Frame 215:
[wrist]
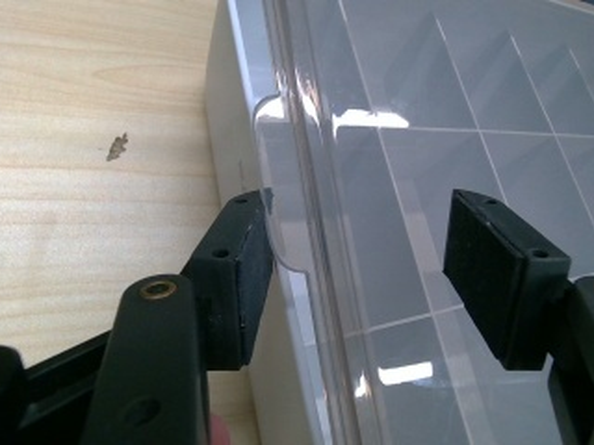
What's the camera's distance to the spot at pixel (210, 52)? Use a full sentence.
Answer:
Judging by eye, the spot at pixel (210, 52) is 17.4 centimetres from the camera.
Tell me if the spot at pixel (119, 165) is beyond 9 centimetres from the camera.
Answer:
yes
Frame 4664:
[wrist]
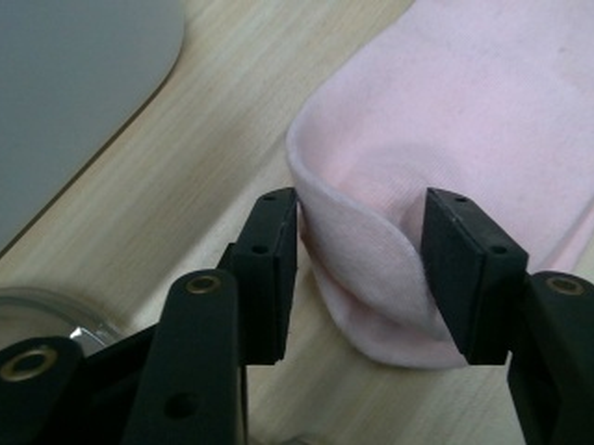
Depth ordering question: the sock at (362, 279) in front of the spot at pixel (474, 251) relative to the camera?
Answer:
no
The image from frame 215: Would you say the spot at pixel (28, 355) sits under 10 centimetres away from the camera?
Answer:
no
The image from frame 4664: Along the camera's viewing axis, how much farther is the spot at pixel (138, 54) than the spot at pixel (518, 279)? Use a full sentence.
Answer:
Depth-wise, the spot at pixel (138, 54) exceeds the spot at pixel (518, 279) by 4.8 centimetres.
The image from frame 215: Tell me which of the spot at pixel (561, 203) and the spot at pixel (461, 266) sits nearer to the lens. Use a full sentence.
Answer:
Between the spot at pixel (461, 266) and the spot at pixel (561, 203), the nearer to the camera turns out to be the spot at pixel (461, 266).
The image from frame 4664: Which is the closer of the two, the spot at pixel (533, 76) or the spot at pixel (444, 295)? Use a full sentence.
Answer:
Weighing the spot at pixel (533, 76) against the spot at pixel (444, 295) for camera distance, the nearer is the spot at pixel (444, 295).
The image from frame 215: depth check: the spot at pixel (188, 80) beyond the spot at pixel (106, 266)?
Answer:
yes
